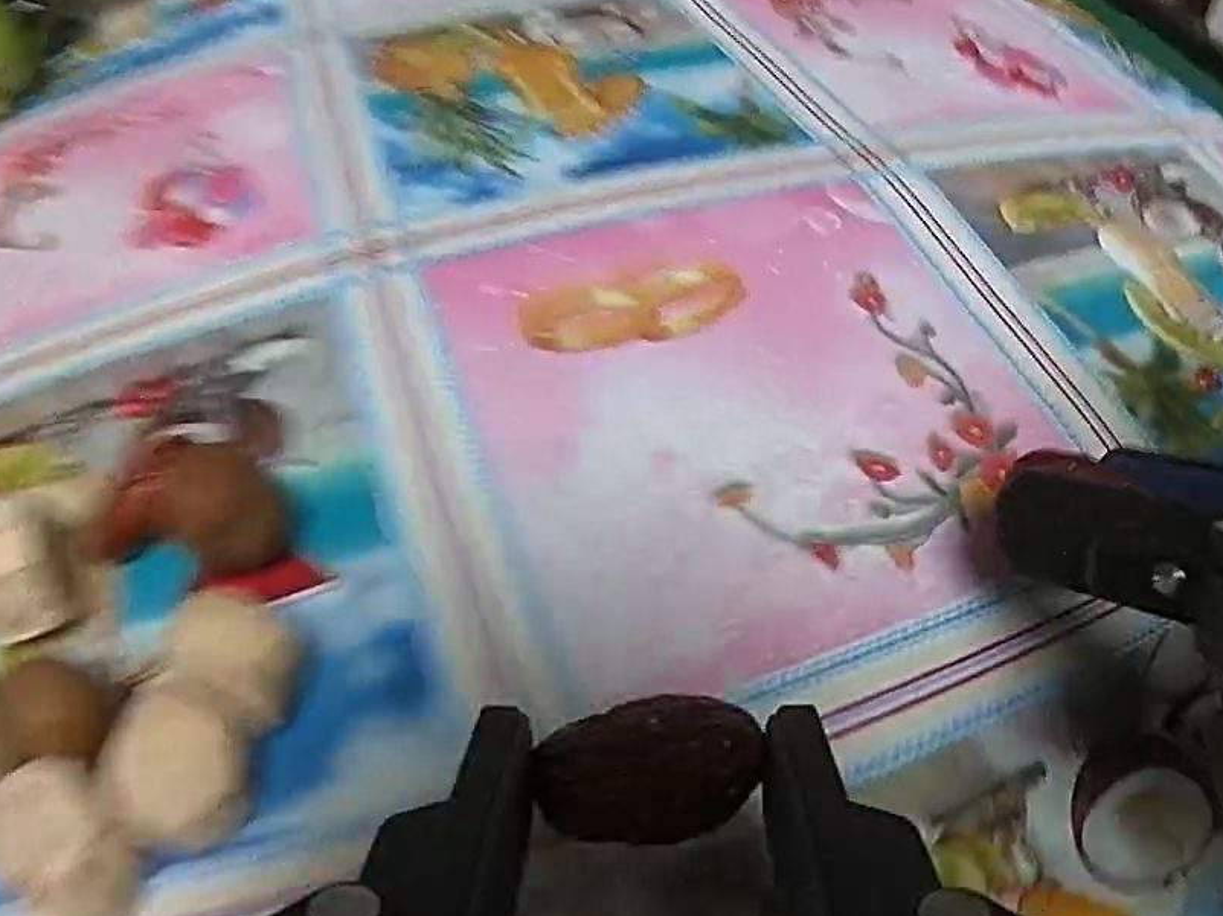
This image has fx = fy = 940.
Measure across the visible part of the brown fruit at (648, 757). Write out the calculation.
True size ≈ 1.9 cm
Endpoints: (648, 698), (648, 843)
Apparent size = 843 - 698 = 145 px
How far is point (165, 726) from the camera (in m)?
0.14
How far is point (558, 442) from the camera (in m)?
0.19
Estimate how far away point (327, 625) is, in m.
0.17
